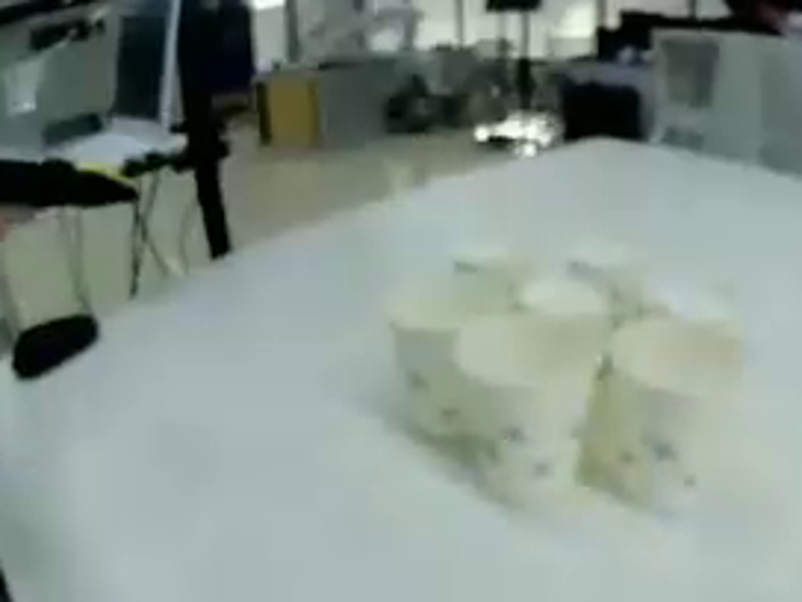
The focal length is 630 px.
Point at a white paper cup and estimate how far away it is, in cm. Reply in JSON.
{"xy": [529, 370], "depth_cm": 29.4}
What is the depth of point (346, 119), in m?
4.83
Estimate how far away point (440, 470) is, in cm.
35.1
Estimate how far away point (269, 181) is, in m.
4.34
